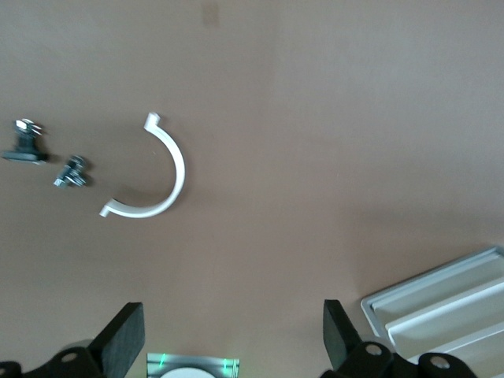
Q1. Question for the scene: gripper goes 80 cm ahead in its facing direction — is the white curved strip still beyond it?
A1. No.

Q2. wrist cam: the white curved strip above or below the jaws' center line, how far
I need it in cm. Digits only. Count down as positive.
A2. -0.7

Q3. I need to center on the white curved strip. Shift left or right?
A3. left

